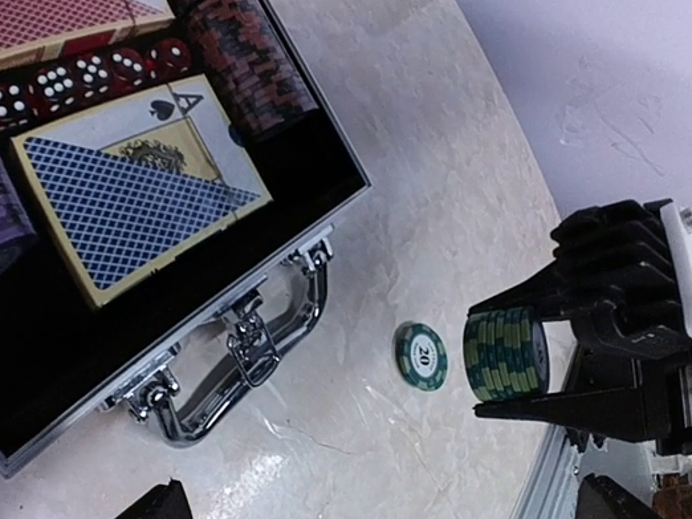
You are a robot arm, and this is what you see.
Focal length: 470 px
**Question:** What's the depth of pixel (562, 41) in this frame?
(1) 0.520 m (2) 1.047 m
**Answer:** (1)

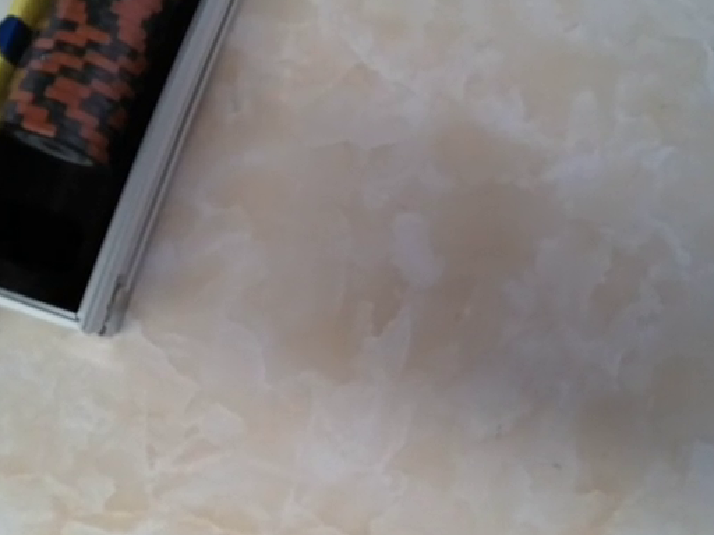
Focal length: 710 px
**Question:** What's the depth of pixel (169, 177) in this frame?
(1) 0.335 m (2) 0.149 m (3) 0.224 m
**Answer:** (3)

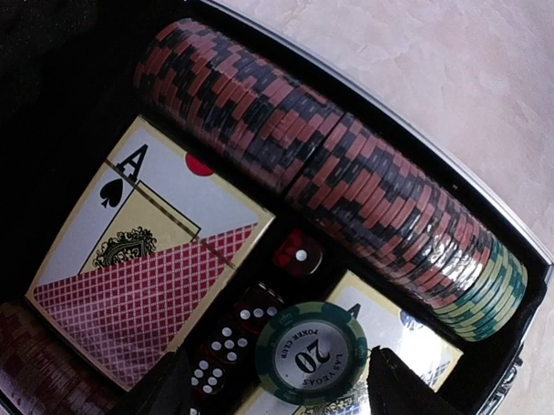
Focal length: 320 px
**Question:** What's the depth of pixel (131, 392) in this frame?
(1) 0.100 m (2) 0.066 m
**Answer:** (2)

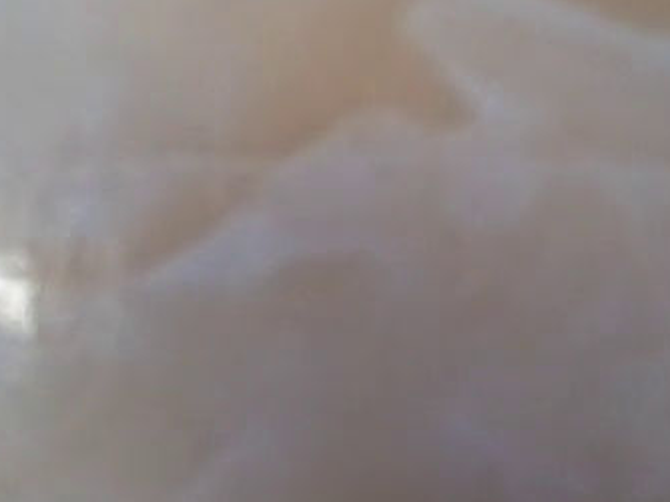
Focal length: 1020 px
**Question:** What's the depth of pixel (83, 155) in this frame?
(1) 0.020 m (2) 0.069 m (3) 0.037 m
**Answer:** (2)

